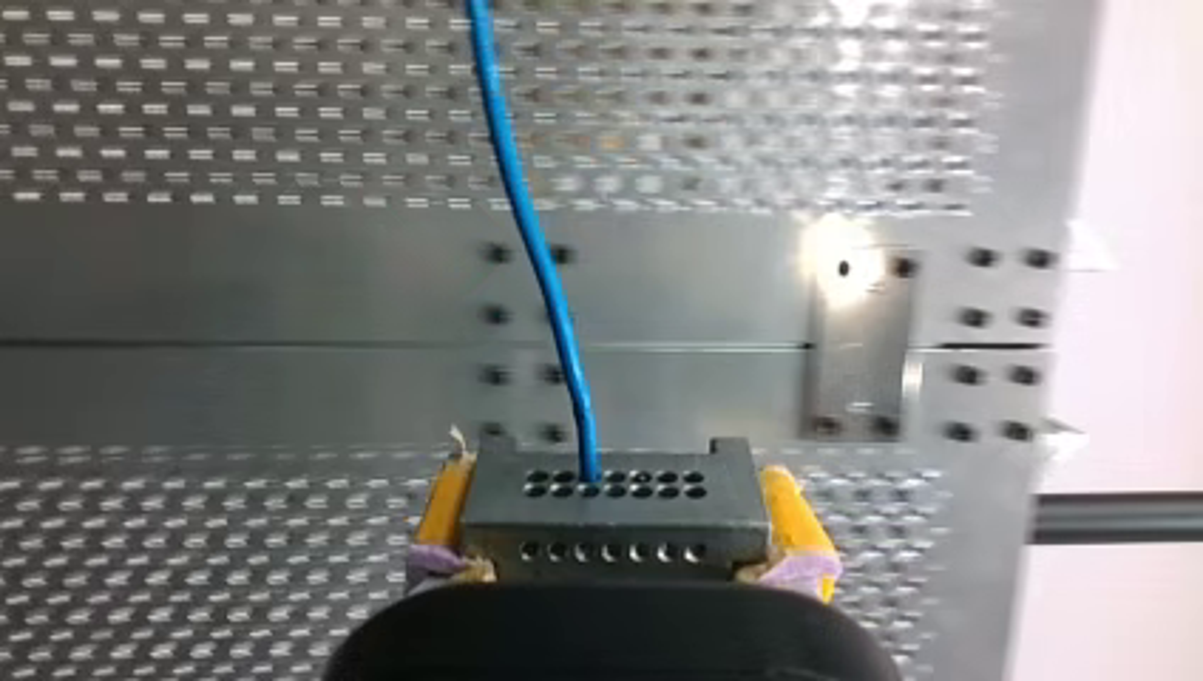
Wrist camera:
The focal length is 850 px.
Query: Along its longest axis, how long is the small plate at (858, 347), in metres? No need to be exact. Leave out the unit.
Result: 0.11
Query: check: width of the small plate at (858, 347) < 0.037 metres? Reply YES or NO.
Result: NO
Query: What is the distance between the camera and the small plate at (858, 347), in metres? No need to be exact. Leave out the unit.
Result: 0.44
